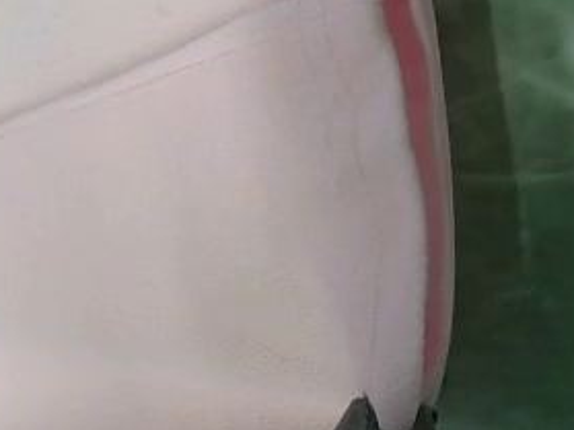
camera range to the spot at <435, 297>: 15.8 centimetres.
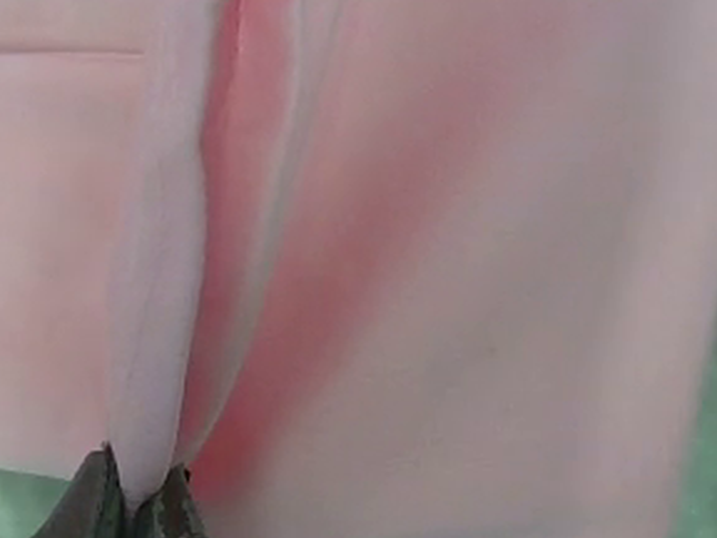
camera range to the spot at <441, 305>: 20.1 centimetres.
